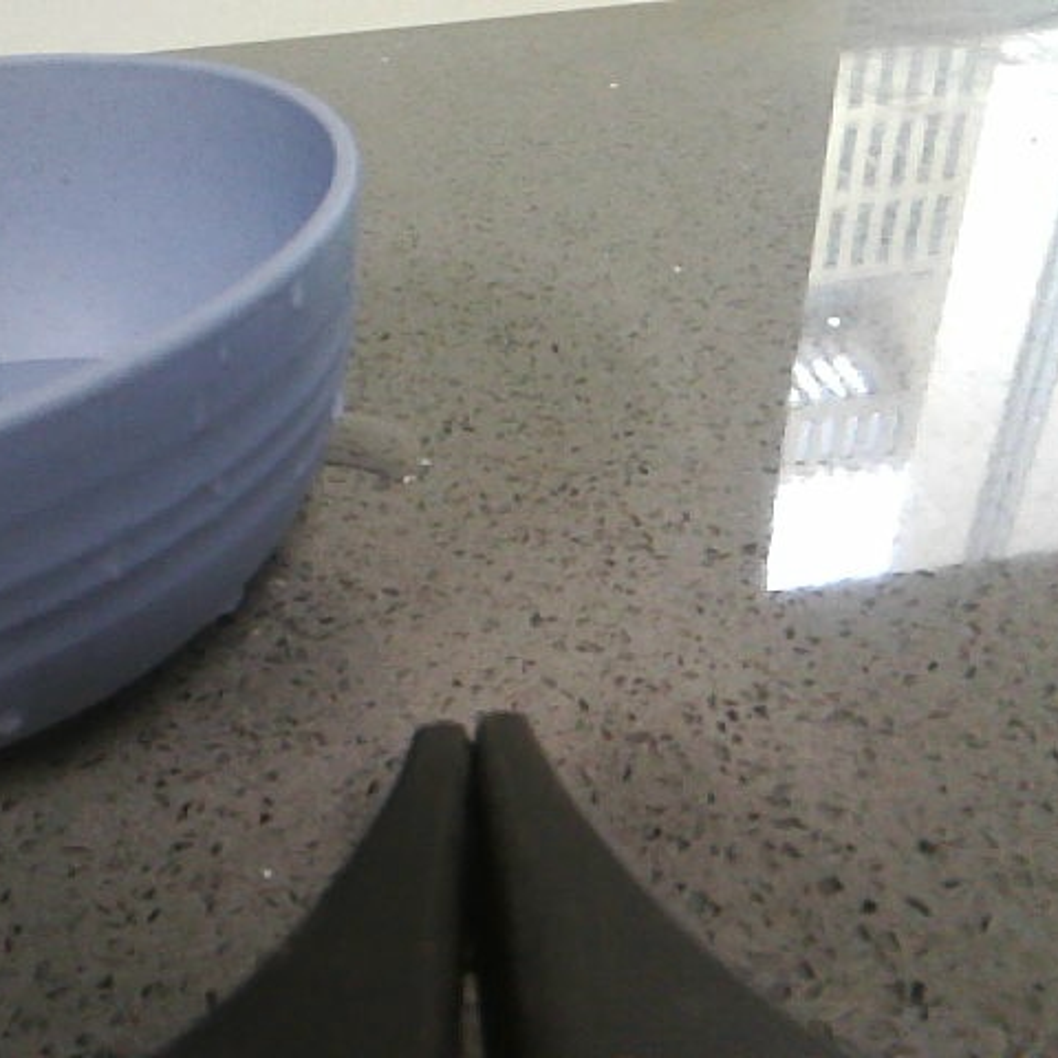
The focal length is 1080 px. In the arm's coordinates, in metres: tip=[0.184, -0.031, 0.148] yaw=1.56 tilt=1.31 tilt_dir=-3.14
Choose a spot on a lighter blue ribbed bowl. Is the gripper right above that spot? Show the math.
Lighter blue ribbed bowl: pixel (9, 422)
Spot straight below the gripper: (504, 956)
Gap right in the picture ≈ -0.043 m
Gap up in the picture ≈ 0.017 m
Picture right, in the arm's axes = (cos(yaw), sin(yaw)) = (cos(1.56), sin(1.56)) = (0.011, 1.000)
Picture up, in the arm's axes = (-sin(yaw), cos(yaw)) = (-1.000, 0.011)
Move = gap right · picture right + gap up · picture up = -0.043 · (0.011, 1.000) + 0.017 · (-1.000, 0.011) = (-0.017, -0.043) m
Target = tip + move = (0.184, -0.031) + (-0.017, -0.043) = (0.167, -0.074) m
Distance to move = √((-0.017)² + (-0.043)²) = 0.046 m
Lined up (within 0.02 m)? 0.046 ≥ 0.02, so no
